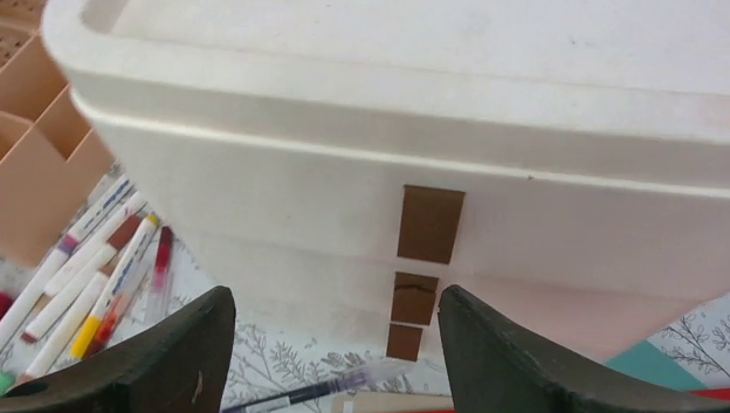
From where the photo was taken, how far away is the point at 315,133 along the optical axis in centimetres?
16.3

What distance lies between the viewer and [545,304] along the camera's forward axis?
24.0 centimetres

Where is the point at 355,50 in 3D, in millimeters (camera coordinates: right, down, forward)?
(-4, -51, 169)

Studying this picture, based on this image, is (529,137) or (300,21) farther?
(300,21)

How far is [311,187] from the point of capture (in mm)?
186

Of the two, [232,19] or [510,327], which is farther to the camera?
[232,19]

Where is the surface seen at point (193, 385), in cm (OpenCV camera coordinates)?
(-3.7, 3.9, 10.5)

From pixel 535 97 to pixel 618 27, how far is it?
0.05 m

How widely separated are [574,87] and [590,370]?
0.09 metres

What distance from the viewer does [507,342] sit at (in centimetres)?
9.7

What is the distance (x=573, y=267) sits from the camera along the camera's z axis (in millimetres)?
205

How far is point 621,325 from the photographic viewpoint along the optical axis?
0.25 metres

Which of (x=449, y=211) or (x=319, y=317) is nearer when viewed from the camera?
(x=449, y=211)

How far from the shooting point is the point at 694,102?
0.14 meters

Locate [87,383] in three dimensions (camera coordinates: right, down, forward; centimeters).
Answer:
(-4.3, 2.7, 7.5)

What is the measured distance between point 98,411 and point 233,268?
8.30 inches

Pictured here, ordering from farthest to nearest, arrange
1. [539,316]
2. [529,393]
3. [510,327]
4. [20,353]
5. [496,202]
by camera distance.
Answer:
[20,353] → [539,316] → [496,202] → [510,327] → [529,393]

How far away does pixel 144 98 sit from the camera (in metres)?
0.16

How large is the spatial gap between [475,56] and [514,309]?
13.6 cm

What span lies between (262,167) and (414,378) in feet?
0.73

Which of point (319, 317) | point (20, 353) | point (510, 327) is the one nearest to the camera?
point (510, 327)

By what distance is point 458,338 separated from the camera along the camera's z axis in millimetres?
126

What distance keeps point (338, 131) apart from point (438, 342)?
0.20 metres
